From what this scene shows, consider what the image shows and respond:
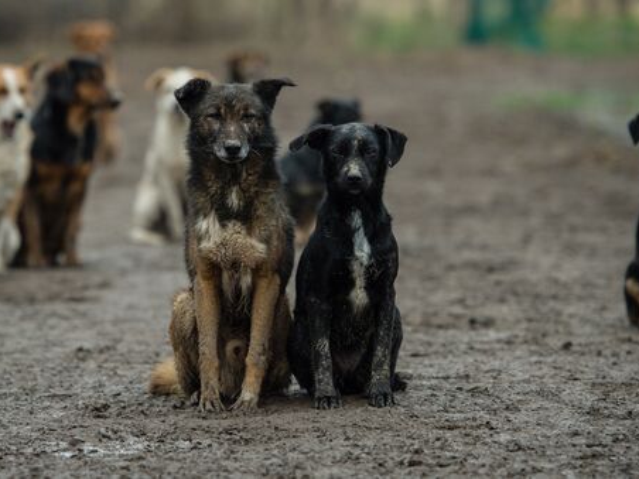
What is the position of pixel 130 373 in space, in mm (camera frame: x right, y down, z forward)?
(-1094, 779, 7978)

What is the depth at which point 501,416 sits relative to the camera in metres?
6.65

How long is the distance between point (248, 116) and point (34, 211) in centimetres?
600

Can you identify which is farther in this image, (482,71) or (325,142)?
(482,71)

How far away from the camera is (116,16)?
112 ft

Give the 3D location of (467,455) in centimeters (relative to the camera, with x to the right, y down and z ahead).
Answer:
(64, 93, 591)

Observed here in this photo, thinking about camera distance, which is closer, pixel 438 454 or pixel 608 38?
pixel 438 454

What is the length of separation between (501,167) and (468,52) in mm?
14467

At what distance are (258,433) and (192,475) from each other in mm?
671

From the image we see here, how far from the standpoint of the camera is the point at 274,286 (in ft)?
22.4

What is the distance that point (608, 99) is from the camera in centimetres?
2493

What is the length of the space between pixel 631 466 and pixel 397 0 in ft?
131

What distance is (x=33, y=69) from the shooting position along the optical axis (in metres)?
12.2

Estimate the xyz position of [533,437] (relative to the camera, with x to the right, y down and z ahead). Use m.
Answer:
(0.97, 0.90, 6.23)

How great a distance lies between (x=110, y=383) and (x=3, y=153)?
4.68m

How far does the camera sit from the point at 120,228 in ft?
50.4

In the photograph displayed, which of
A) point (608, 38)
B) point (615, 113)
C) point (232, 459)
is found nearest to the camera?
point (232, 459)

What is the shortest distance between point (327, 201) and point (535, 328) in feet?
9.36

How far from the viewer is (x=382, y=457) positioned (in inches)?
231

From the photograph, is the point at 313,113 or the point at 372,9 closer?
the point at 313,113

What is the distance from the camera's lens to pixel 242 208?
685 centimetres

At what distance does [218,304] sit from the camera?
685cm

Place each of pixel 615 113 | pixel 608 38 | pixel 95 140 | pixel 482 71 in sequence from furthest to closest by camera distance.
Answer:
pixel 608 38 → pixel 482 71 → pixel 615 113 → pixel 95 140
